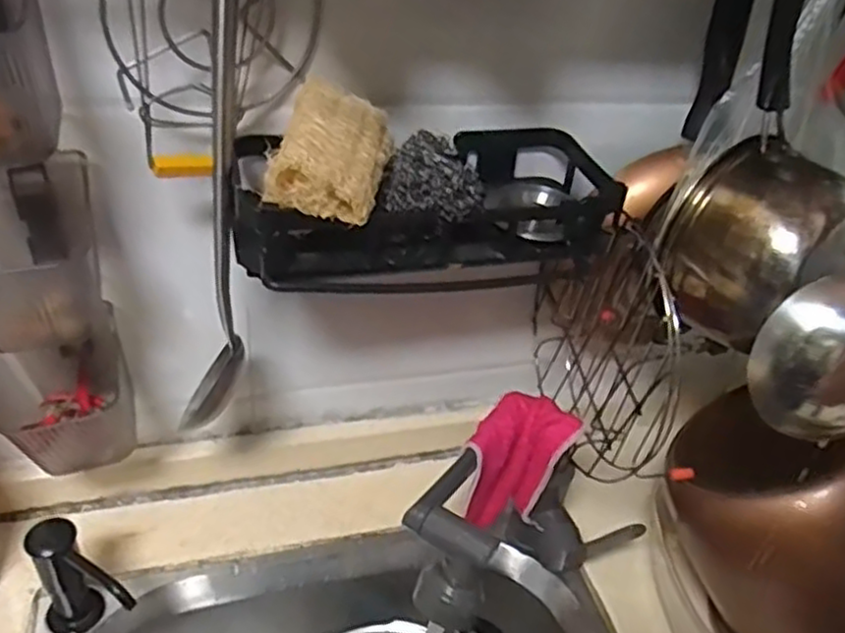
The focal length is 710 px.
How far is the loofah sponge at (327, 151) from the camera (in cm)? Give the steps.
Opposite edges: (350, 92), (308, 215)
Physical span ≈ 9.1 cm
Span in pixels = √((350 − 308)² + (215 − 92)²) = 130 px
Depth = focal length × physical span ÷ span in pixels = 710 × 9.1 ÷ 130 = 49.7 cm
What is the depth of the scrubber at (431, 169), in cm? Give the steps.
Opposite edges: (377, 193), (485, 193)
Physical span ≈ 7.5 cm
Span in pixels = 485 − 377 = 108 px
Depth = focal length × physical span ÷ span in pixels = 710 × 7.5 ÷ 108 = 49.3 cm
